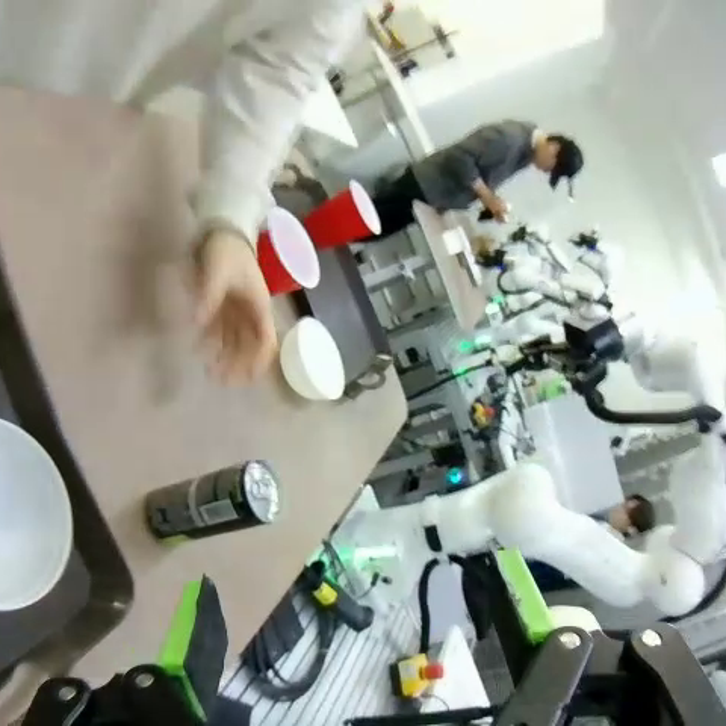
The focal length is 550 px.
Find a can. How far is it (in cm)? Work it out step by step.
Position in the image: (235, 498)
Edges: (204, 476), (221, 532)
Size in pixels = sqrt((221 - 204)**2 + (532 - 476)**2) = 59 px
Physical size ~ 4.9 cm
Depth = focal length * physical size / size in pixels = 550 * 4.9 / 59 = 45.7 cm
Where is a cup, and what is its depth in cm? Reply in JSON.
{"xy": [347, 218], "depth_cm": 84.8}
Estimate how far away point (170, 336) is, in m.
0.564
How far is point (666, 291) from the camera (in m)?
3.706
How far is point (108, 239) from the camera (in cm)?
51.5
